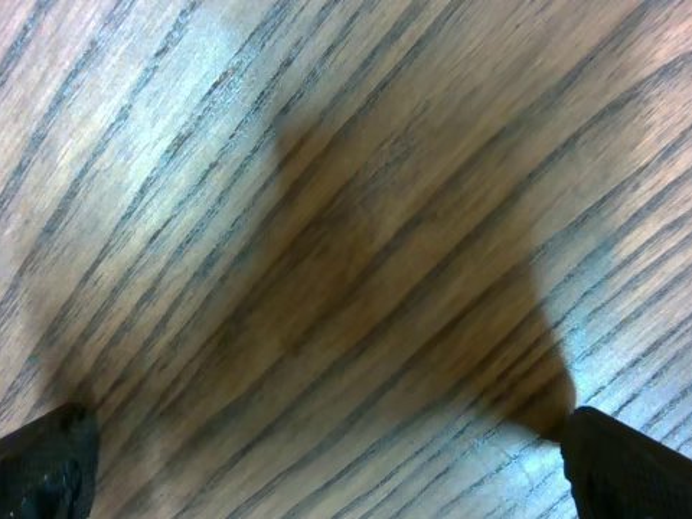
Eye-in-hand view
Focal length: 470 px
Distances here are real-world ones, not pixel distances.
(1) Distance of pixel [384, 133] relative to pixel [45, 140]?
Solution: 60 mm
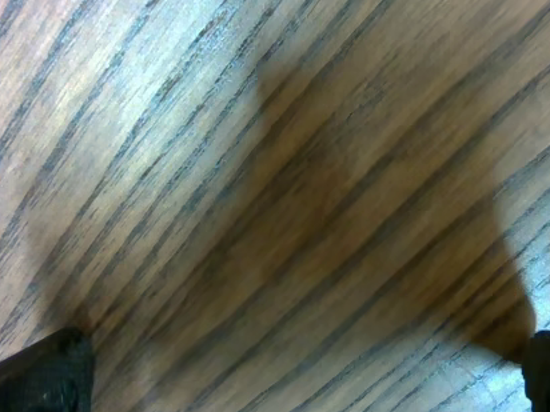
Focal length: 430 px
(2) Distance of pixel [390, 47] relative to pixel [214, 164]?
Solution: 41 mm
